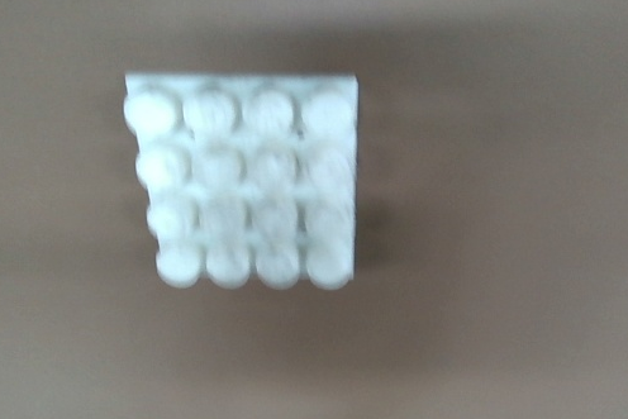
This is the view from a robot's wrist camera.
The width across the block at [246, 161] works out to twelve centimetres.
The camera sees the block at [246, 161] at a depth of twenty-eight centimetres.
